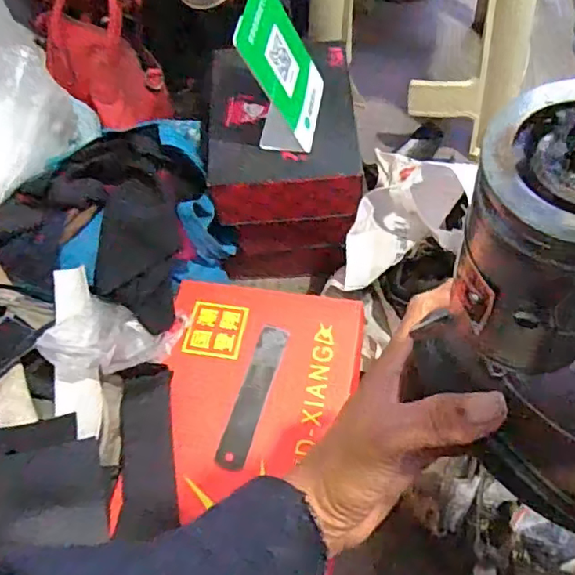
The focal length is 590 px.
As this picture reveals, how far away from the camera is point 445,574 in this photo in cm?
63.5

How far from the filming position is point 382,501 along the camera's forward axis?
32.3 centimetres

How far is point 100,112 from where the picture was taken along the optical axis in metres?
0.91

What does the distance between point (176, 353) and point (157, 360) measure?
0.071 ft

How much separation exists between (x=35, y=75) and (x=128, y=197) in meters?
0.19

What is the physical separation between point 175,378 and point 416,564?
0.33 m

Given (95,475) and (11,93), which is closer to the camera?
(95,475)

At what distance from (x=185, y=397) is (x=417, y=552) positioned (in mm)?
303

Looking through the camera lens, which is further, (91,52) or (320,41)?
(91,52)

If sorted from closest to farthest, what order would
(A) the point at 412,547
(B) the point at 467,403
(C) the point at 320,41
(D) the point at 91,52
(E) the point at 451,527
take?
(B) the point at 467,403 < (E) the point at 451,527 < (A) the point at 412,547 < (C) the point at 320,41 < (D) the point at 91,52

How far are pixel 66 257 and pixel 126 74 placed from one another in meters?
0.36

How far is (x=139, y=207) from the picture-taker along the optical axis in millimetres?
662

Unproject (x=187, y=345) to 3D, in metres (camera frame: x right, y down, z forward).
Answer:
(-0.109, 0.063, 0.666)

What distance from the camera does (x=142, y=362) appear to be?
2.136ft

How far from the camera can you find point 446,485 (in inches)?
23.59

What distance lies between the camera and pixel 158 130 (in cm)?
65.8

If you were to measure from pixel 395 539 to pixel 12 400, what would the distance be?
1.447 ft

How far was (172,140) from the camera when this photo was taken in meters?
0.66

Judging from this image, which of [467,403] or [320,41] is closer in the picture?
[467,403]

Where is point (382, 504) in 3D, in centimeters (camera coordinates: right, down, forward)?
(5.2, 11.8, 32.4)

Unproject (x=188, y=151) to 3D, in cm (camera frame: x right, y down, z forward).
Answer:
(-11.0, -15.2, 65.9)

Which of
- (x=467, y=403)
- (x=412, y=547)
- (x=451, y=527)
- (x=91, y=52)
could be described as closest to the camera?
(x=467, y=403)

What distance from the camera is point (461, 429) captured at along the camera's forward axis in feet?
0.95
